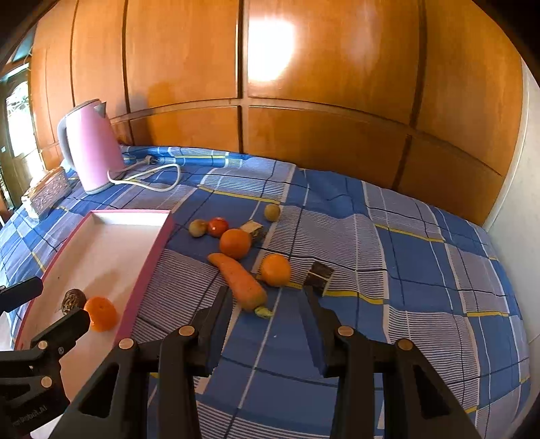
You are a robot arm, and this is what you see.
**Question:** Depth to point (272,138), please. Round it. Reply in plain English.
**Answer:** Somewhere near 44 cm.

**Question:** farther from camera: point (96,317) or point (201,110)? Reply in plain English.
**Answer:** Point (201,110), it's more distant.

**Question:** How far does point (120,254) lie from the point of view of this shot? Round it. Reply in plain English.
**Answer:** 25 cm from the camera.

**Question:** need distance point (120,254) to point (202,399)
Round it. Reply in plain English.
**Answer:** Just about 23 cm.

